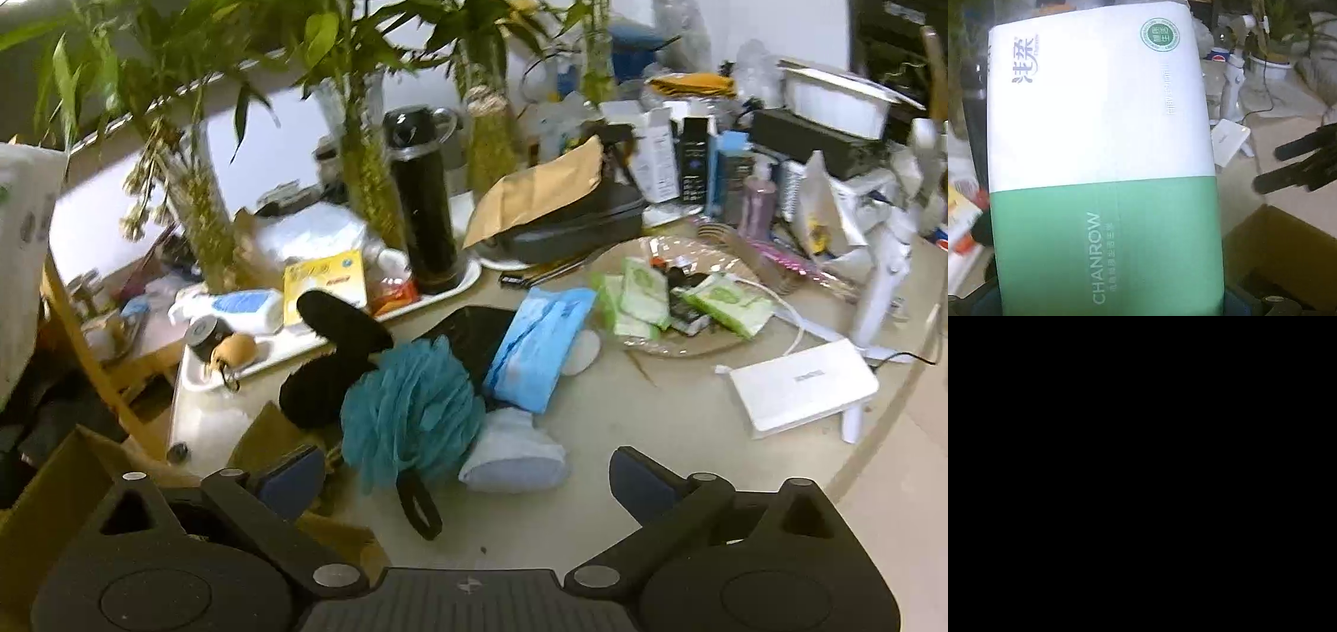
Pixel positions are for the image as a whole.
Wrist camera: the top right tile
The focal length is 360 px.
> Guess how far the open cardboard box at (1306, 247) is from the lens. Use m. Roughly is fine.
That's 0.33 meters.
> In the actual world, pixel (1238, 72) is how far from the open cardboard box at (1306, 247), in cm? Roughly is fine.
Just about 51 centimeters.
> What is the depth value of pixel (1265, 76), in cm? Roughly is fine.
I'd estimate 170 centimeters.
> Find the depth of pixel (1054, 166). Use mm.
Depth: 119 millimeters.
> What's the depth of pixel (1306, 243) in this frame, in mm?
Its depth is about 324 millimeters.
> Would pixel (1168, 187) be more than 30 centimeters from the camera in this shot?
no
